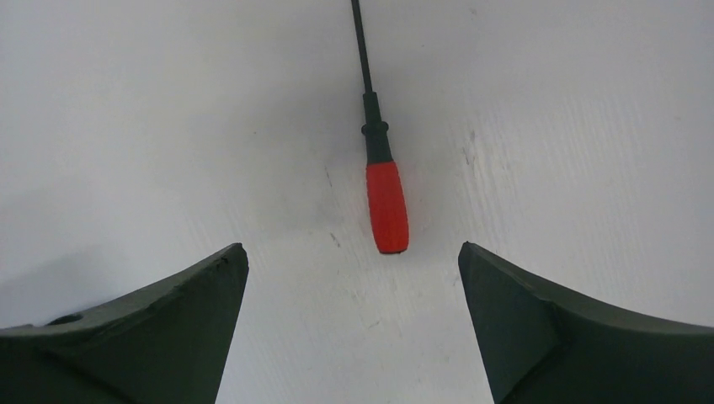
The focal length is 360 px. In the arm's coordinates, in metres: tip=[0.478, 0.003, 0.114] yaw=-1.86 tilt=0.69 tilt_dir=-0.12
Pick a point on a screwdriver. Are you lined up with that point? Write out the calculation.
Screwdriver: at (385, 194)
Where the gripper would land, going straight down: (373, 205)
Gap right in the picture ≈ 0.008 m
Gap up in the picture ≈ 0.009 m
Picture right, in the arm's axes = (cos(yaw), sin(yaw)) = (cos(-1.86), sin(-1.86)) = (-0.285, -0.958)
Picture up, in the arm's axes = (-sin(yaw), cos(yaw)) = (0.958, -0.285)
Move = gap right · picture right + gap up · picture up = 0.008 · (-0.285, -0.958) + 0.009 · (0.958, -0.285) = (0.006, -0.010) m
Goal = tip + move = (0.478, 0.003) + (0.006, -0.010) = (0.484, -0.007) m
Length of the move = √(0.006² + (-0.010)²) = 0.012 m
Lined up (within 0.02 m)? 0.012 < 0.02, so yes
